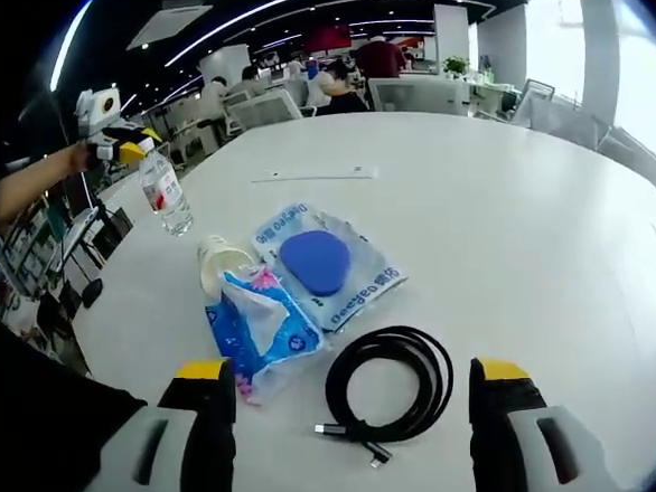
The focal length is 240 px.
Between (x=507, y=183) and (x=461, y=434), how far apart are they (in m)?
0.47

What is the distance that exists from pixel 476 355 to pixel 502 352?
0.105 feet

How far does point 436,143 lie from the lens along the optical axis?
0.56 m

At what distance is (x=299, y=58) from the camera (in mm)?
2668

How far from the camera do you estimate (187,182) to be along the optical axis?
745 millimetres

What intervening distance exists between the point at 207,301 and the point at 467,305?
34.9cm

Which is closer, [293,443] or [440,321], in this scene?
[293,443]

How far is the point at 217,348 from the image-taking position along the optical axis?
0.26 metres

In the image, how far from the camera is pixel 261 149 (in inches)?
30.82

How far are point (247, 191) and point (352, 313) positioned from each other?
1.398ft

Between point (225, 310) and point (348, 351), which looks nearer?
point (348, 351)

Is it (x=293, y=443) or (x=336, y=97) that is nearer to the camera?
(x=293, y=443)

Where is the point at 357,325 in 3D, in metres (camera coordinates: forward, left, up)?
(0.245, -0.031, -0.086)

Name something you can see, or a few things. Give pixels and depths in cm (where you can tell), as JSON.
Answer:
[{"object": "tissue pack", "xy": [263, 327], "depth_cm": 18.9}, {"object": "cup", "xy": [221, 262], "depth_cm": 27.0}, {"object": "pouch", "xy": [325, 264], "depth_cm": 28.9}, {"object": "table", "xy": [528, 230], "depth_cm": 28.4}, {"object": "packets", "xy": [335, 309], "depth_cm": 24.4}, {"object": "bottle", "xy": [165, 194]}]

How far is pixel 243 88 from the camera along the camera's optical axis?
2351 mm

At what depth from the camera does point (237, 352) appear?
20.8 cm

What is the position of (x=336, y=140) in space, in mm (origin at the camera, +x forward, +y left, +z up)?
(683, -22, 327)

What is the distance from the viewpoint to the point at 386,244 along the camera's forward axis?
1.068ft
